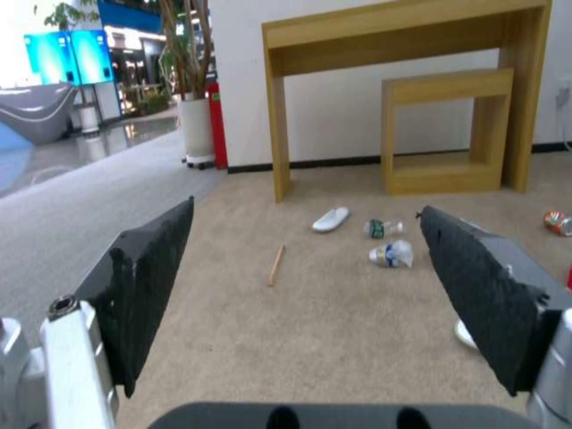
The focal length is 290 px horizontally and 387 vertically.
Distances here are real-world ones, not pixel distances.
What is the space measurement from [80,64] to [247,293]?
718.0 centimetres

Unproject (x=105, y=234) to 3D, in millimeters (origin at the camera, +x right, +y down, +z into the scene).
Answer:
(-1057, 81, 1702)

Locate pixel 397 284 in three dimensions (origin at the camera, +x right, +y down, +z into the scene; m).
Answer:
(0.384, 0.177, 1.008)

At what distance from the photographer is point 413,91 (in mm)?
1495

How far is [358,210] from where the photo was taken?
5.091 feet

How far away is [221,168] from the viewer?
8.500 feet

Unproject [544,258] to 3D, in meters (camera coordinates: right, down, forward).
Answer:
(0.907, 0.111, 1.017)

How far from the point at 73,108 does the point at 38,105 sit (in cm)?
71.4

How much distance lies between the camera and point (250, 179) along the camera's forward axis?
7.407 feet

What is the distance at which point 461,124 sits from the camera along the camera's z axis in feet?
6.609

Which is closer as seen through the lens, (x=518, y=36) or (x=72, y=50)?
(x=518, y=36)

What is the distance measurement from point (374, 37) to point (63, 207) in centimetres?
242.6

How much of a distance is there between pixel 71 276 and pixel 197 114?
151.5 centimetres

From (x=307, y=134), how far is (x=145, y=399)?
5.913 ft

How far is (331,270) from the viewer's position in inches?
44.61

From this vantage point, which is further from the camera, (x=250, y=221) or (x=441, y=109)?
(x=441, y=109)

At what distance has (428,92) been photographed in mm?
1488

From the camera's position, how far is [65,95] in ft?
19.724

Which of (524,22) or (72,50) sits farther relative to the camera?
(72,50)

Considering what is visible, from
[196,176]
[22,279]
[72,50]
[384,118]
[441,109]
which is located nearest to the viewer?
[22,279]

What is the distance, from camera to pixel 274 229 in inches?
58.52

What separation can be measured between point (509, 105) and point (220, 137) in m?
1.984

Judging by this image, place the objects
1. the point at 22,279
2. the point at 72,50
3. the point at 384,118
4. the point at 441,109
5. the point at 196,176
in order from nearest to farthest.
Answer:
the point at 22,279, the point at 384,118, the point at 441,109, the point at 196,176, the point at 72,50
